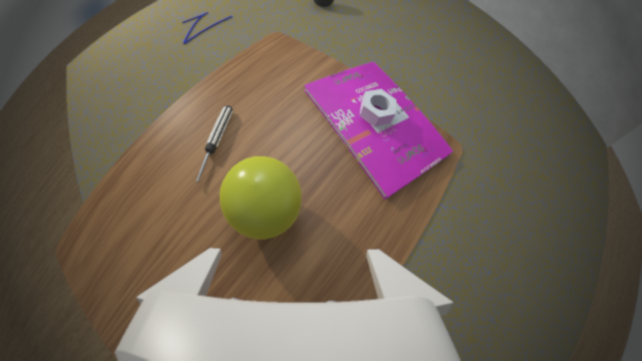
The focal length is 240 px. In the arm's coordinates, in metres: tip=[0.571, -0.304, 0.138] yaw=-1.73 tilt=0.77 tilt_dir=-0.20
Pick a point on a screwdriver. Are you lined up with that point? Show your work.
Screwdriver: at (216, 134)
Spot straight below the gripper: (295, 261)
Gap right in the image ≈ -0.091 m
Gap up in the image ≈ 0.133 m
Image right, in the arm's axes = (cos(yaw), sin(yaw)) = (cos(-1.73), sin(-1.73)) = (-0.159, -0.987)
Image up, in the arm's axes = (-sin(yaw), cos(yaw)) = (0.987, -0.159)
Move = gap right * image right + gap up * image up = -0.091 * (-0.159, -0.987) + 0.133 * (0.987, -0.159) = (0.146, 0.069) m
Target = tip + move = (0.571, -0.304) + (0.146, 0.069) = (0.717, -0.235) m
Length of the move = sqrt(0.146^2 + 0.069^2) = 0.161 m
Lined up (within 0.02 m)? 0.161 >= 0.02, so no
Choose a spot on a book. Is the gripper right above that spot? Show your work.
Book: at (380, 144)
Spot straight below the gripper: (295, 261)
Gap right in the image ≈ 0.093 m
Gap up in the image ≈ 0.124 m
Image right, in the arm's axes = (cos(yaw), sin(yaw)) = (cos(-1.73), sin(-1.73)) = (-0.159, -0.987)
Image up, in the arm's axes = (-sin(yaw), cos(yaw)) = (0.987, -0.159)
Move = gap right * image right + gap up * image up = 0.093 * (-0.159, -0.987) + 0.124 * (0.987, -0.159) = (0.108, -0.112) m
Target = tip + move = (0.571, -0.304) + (0.108, -0.112) = (0.679, -0.416) m
Length of the move = sqrt(0.108^2 + (-0.112)^2) = 0.156 m
Lined up (within 0.02 m)? 0.156 >= 0.02, so no
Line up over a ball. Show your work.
Ball: at (260, 198)
Spot straight below the gripper: (295, 261)
Gap right in the image ≈ -0.025 m
Gap up in the image ≈ 0.043 m
Image right, in the arm's axes = (cos(yaw), sin(yaw)) = (cos(-1.73), sin(-1.73)) = (-0.159, -0.987)
Image up, in the arm's axes = (-sin(yaw), cos(yaw)) = (0.987, -0.159)
Move = gap right * image right + gap up * image up = -0.025 * (-0.159, -0.987) + 0.043 * (0.987, -0.159) = (0.046, 0.018) m
Target = tip + move = (0.571, -0.304) + (0.046, 0.018) = (0.617, -0.286) m
Length of the move = sqrt(0.046^2 + 0.018^2) = 0.049 m
Already lined up (within 0.02 m)? 0.049 >= 0.02, so no
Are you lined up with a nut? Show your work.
Nut: at (381, 102)
Spot straight below the gripper: (295, 261)
Gap right in the image ≈ 0.101 m
Gap up in the image ≈ 0.180 m
Image right, in the arm's axes = (cos(yaw), sin(yaw)) = (cos(-1.73), sin(-1.73)) = (-0.159, -0.987)
Image up, in the arm's axes = (-sin(yaw), cos(yaw)) = (0.987, -0.159)
Move = gap right * image right + gap up * image up = 0.101 * (-0.159, -0.987) + 0.180 * (0.987, -0.159) = (0.162, -0.128) m
Target = tip + move = (0.571, -0.304) + (0.162, -0.128) = (0.733, -0.432) m
Length of the move = sqrt(0.162^2 + (-0.128)^2) = 0.206 m
Lined up (within 0.02 m)? 0.206 >= 0.02, so no
